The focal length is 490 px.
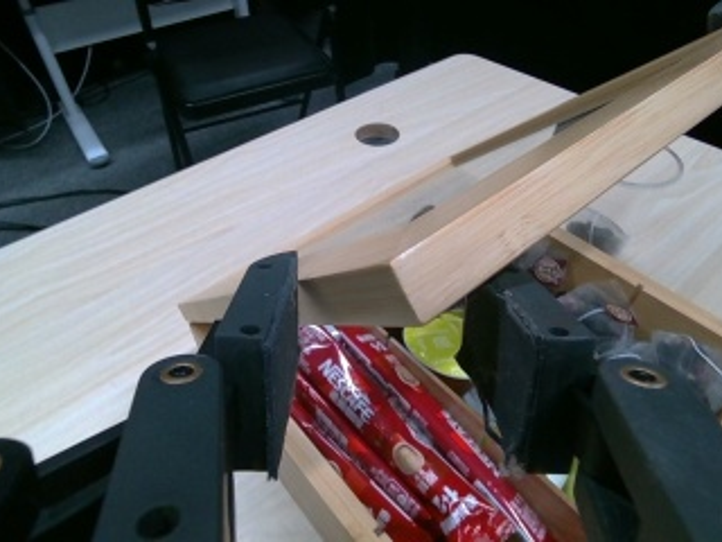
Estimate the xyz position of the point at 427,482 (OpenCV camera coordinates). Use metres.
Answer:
(0.028, 0.089, 0.208)

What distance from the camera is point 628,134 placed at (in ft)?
0.401

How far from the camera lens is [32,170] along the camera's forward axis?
1.609 meters

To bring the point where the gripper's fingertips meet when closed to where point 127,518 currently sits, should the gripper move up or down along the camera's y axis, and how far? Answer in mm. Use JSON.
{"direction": "down", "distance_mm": 18}

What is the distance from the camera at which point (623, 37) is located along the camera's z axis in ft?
3.273

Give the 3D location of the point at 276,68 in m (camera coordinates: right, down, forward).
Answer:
(-0.201, -0.477, 1.141)

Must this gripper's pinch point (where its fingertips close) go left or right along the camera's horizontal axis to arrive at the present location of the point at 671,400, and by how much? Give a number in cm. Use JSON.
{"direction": "right", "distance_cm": 3.4}

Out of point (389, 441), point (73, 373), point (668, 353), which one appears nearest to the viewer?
point (389, 441)

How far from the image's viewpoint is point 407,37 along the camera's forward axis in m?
1.535

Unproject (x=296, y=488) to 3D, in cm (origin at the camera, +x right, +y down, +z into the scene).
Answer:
(-3.3, 11.2, 24.9)

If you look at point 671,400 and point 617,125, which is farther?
point 617,125

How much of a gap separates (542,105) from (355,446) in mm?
520

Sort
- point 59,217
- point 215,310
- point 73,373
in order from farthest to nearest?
point 59,217 > point 73,373 > point 215,310

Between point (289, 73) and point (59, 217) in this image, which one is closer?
point (289, 73)

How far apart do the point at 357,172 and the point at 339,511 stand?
0.361 metres

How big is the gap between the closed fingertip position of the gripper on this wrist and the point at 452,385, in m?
0.152

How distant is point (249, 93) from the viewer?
1121 mm

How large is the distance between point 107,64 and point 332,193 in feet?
6.818

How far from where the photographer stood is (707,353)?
0.260 m

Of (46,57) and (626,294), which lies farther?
(46,57)

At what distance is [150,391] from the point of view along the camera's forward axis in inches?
2.54

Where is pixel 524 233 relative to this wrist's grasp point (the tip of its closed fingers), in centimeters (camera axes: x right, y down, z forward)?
(2.7, -1.4, -1.4)

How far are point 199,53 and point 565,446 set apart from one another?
134.6 cm

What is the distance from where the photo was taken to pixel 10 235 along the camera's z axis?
1370 mm

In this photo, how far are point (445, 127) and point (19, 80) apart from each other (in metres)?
1.857

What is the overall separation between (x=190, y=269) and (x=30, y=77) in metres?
1.822

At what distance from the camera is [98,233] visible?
43.8cm
